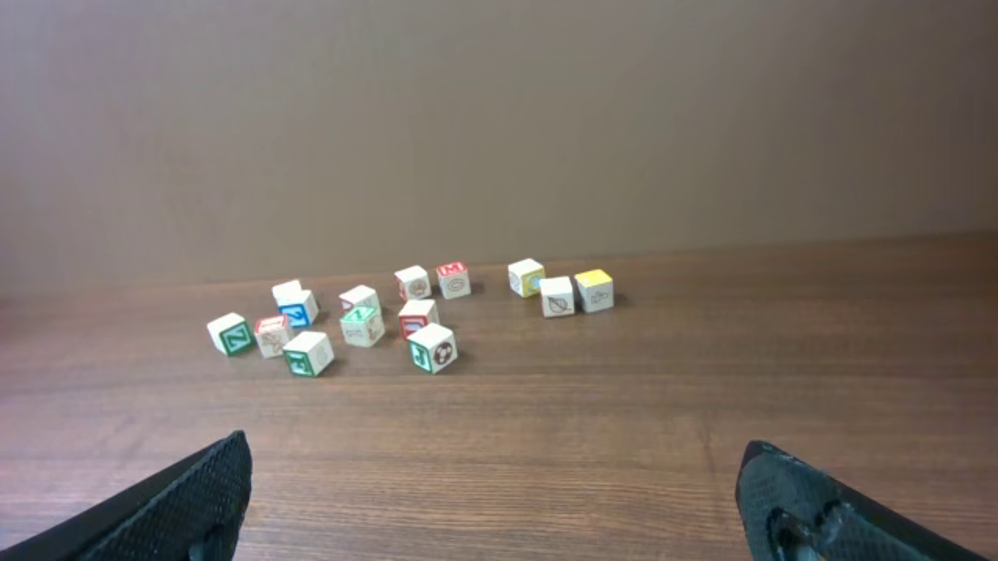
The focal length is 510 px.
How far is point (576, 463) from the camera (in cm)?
33.3
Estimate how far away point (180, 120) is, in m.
0.616
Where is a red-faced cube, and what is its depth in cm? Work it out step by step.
Position in the image: (417, 314)
Opposite edges: (400, 323), (435, 306)
Size in the image = sqrt((435 - 400)**2 + (323 - 306)**2) = 39 px
Real size ~ 3.8 cm
Distance from the camera = focal length * real size / size in the image = 510 * 3.8 / 39 = 49.7 cm
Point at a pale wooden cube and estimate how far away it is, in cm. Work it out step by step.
Position in the image: (431, 342)
Opposite edges: (413, 361), (453, 334)
Size in the image = sqrt((453 - 413)**2 + (361 - 334)**2) = 48 px
Real size ~ 4.4 cm
Distance from the camera = focal length * real size / size in the image = 510 * 4.4 / 48 = 46.8 cm
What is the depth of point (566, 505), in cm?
30.5
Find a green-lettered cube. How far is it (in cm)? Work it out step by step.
Position in the image: (230, 332)
Opposite edges: (223, 317), (238, 351)
Size in the image = sqrt((238 - 223)**2 + (351 - 317)**2) = 37 px
Real size ~ 3.9 cm
Distance from the camera = focal length * real size / size in the image = 510 * 3.9 / 37 = 53.8 cm
